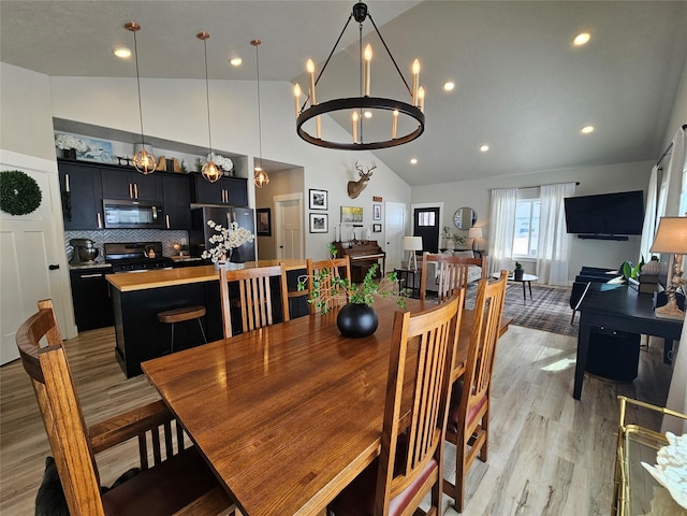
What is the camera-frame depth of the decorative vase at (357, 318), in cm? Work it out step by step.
Edges: (336, 321), (378, 321)
Physical span across the line of sight ≈ 22.2 cm
Span in the image = 378 - 336 = 42 px
Focal length ≈ 290 px
Depth = focal length * physical span / span in the image = 290 * 22.2 / 42 = 153.3 cm
